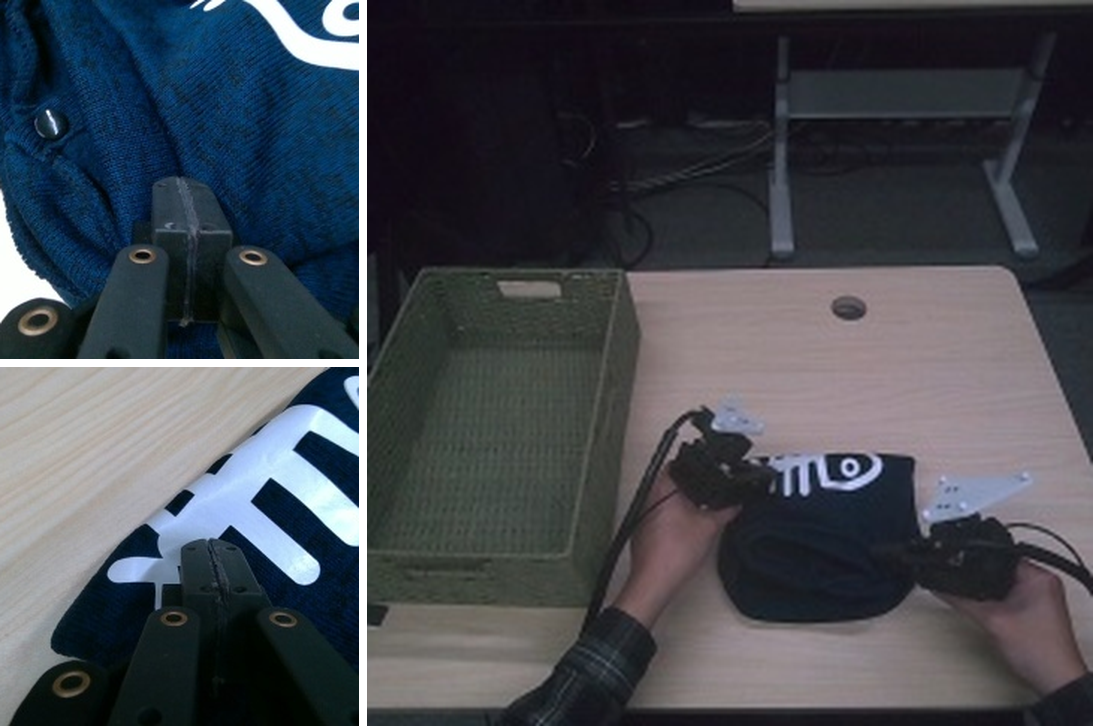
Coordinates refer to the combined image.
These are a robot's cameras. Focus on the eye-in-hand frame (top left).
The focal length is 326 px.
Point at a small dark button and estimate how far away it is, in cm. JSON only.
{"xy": [53, 123], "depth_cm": 15.5}
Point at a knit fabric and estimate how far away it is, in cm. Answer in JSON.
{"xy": [249, 126], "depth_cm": 11.4}
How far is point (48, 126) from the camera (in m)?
0.155
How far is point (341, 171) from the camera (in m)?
0.094
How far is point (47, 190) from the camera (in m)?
0.135
